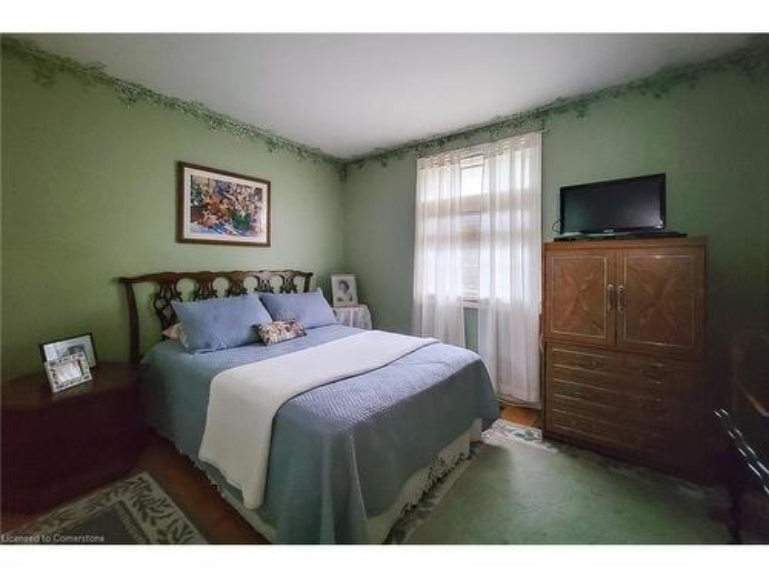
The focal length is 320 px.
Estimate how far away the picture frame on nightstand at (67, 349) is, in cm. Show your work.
Edge pixels: (41, 359), (95, 348)
Actual size ≈ 34.7 cm
Size in pixels = √((95 - 41)² + (359 - 348)²) = 55 px
Depth = focal length · actual size / size in pixels = 320 · 34.7 / 55 = 201.9 cm
